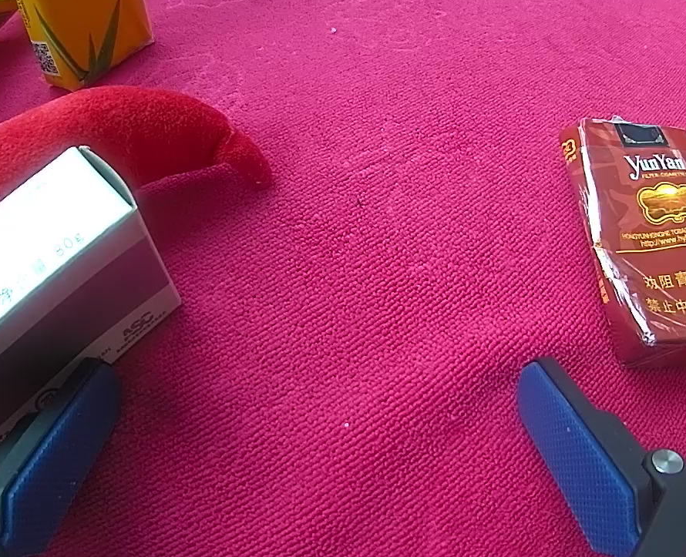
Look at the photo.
- closer to camera (point 670,135 vs point 182,432): point 182,432
- point 336,89 or point 372,390 in front: point 372,390
- distance between point 336,89 and point 441,283 (inches): 3.6
- camera depth of point 441,283 (inches): 5.2
- point 10,366 depth (inches): 3.2
- point 59,379 depth value (inches): 3.8
